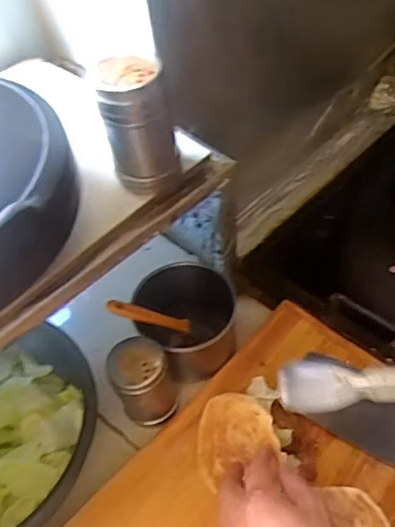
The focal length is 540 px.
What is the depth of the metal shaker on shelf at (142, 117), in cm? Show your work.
Edge pixels: (122, 55), (152, 194)
Real size ≈ 12.7 cm
Size in pixels = √((152 - 122)² + (194 - 55)²) = 142 px
Depth = focal length · real size / size in pixels = 540 · 12.7 / 142 = 48.3 cm
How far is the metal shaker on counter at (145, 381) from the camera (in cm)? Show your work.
Edge pixels: (125, 339), (157, 425)
Real size ≈ 10.5 cm
Size in pixels = √((157 - 125)² + (425 - 339)²) = 92 px
Depth = focal length · real size / size in pixels = 540 · 10.5 / 92 = 61.6 cm
